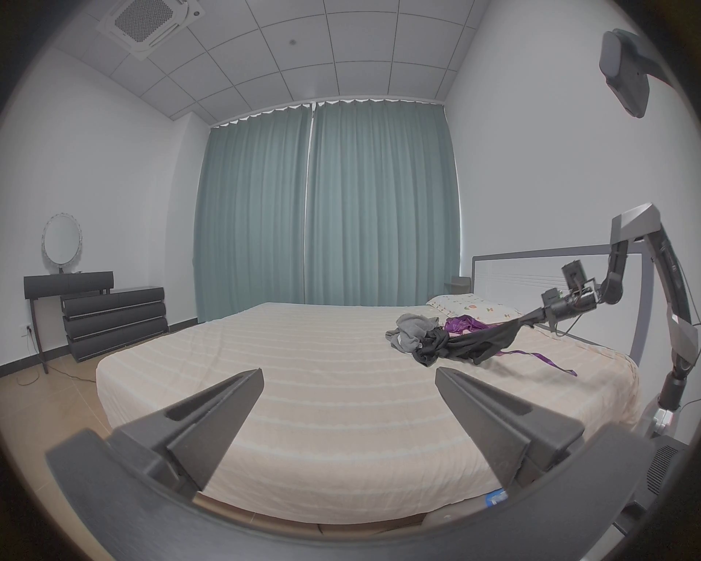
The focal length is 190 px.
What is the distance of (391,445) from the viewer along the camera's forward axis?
28.4cm

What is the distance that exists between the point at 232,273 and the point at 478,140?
9.775 feet

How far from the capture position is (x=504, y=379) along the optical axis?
0.438 meters

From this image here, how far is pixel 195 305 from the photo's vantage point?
2.152 metres

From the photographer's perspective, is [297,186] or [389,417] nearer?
[389,417]

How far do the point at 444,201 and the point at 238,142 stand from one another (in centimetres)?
272.2

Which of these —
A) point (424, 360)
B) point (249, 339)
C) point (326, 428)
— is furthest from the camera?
point (249, 339)

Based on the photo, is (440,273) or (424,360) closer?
(424,360)

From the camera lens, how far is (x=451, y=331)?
76.0cm

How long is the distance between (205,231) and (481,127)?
3.264 metres

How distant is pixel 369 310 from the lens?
4.937ft

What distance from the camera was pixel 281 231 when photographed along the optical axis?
6.537ft

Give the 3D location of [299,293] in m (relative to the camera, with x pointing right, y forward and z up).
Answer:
(-0.549, 2.026, -0.146)

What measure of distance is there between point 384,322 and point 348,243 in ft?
3.508

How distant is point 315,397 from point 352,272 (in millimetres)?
1594

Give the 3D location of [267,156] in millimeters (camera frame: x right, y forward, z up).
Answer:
(-1003, 1951, 1509)

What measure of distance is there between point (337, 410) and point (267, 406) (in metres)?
0.169

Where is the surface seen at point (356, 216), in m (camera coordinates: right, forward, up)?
(0.077, 1.935, 0.670)

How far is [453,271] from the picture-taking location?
1.945 m

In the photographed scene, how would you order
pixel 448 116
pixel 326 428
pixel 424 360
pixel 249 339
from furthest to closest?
pixel 448 116 > pixel 249 339 > pixel 424 360 > pixel 326 428

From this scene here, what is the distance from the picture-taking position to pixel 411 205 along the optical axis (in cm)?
188.9

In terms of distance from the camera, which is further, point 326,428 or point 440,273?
point 440,273

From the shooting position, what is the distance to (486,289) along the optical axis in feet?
4.450
